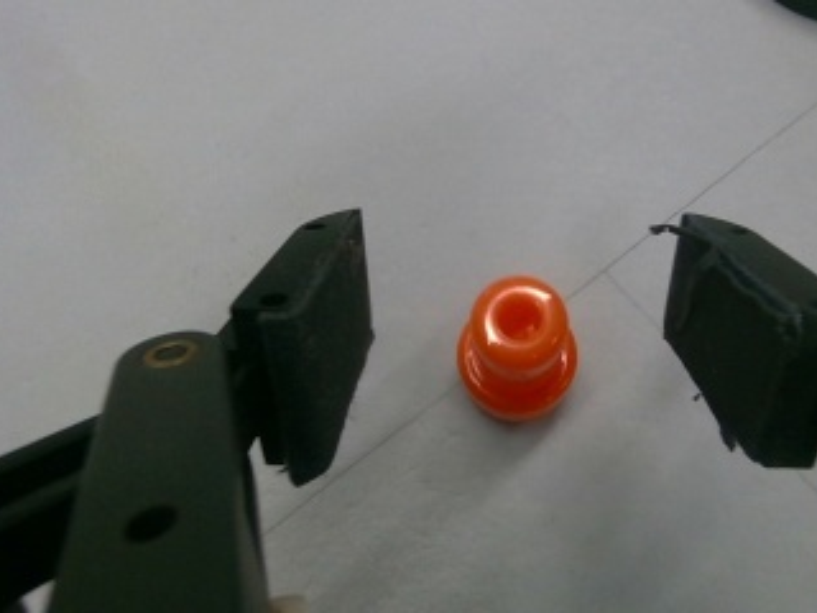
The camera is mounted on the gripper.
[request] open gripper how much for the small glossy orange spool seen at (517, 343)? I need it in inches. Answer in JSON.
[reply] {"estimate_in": 1.0}
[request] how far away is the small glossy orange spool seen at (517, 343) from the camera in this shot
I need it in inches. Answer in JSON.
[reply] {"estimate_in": 3.9}
